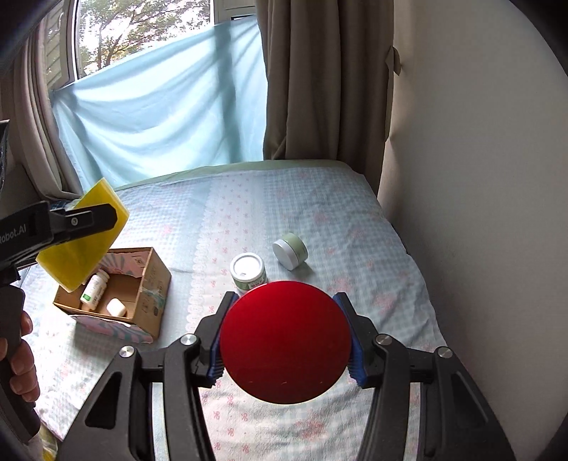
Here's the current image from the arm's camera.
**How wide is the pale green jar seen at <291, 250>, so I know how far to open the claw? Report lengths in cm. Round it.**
7 cm.

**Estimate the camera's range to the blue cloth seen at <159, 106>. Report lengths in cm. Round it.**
75 cm.

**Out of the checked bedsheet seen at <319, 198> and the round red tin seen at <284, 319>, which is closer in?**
The round red tin.

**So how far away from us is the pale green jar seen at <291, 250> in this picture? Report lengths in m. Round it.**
0.42 m.

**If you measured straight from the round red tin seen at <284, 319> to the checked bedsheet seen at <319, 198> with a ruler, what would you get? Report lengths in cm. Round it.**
57 cm.

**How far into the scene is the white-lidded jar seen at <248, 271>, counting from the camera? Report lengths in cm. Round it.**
41 cm.

